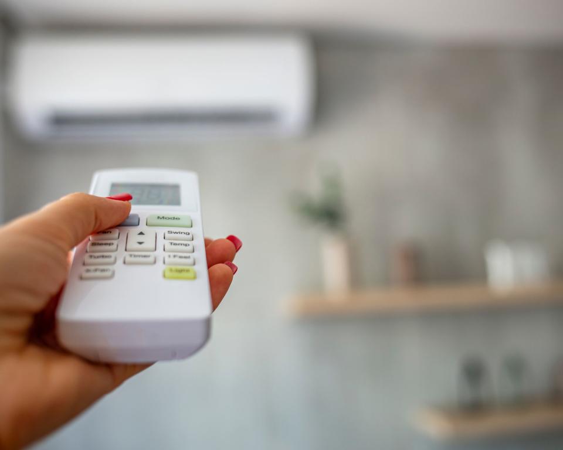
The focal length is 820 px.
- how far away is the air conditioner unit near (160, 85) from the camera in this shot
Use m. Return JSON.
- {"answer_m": 2.09}
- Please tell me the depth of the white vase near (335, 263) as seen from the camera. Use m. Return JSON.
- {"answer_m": 2.18}
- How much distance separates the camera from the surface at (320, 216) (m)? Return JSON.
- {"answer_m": 2.19}
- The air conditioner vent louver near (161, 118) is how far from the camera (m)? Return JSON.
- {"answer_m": 2.17}
